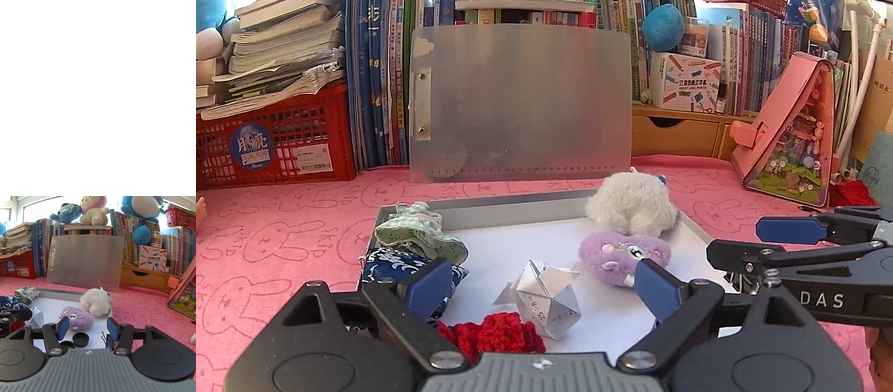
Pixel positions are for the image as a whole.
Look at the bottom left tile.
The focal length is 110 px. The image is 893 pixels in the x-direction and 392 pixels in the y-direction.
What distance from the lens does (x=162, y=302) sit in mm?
376

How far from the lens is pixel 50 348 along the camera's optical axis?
0.057m

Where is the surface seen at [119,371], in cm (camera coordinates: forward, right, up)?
(4.2, 1.1, -3.6)

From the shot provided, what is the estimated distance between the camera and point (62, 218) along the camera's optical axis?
416mm

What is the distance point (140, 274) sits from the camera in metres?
0.435

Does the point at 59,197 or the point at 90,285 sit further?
the point at 59,197

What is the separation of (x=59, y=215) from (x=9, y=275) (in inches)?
17.78

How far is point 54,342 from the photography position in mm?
65

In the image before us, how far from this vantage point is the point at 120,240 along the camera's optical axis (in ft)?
1.267

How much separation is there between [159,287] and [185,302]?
5.82 inches

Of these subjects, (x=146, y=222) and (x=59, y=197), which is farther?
(x=59, y=197)

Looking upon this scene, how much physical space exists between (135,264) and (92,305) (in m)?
0.301

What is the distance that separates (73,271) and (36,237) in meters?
0.248

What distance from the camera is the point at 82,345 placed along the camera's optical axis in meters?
0.195

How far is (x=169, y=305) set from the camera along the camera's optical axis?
0.343 meters

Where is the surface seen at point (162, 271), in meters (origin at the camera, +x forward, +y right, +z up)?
(0.409, 0.270, 0.093)

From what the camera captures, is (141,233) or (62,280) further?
(62,280)
